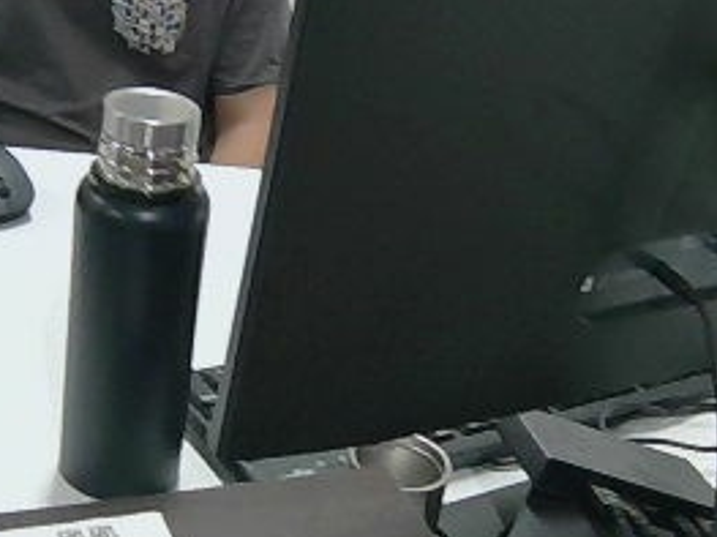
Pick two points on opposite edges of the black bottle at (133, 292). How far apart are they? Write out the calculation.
Physical span ~ 6.3 cm
Opposite edges: (72, 286), (194, 299)
Span in the image = sqrt((194 - 72)**2 + (299 - 286)**2) = 123 px
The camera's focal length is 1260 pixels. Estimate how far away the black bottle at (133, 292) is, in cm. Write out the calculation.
Depth = focal length * physical span / span in the image = 1260 * 6.3 / 123 = 64.5 cm
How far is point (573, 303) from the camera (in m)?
0.587
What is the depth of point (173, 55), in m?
1.352
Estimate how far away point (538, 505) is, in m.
0.697
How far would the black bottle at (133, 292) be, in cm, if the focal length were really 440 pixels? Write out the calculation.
Depth = focal length * physical span / span in the image = 440 * 6.3 / 123 = 22.5 cm
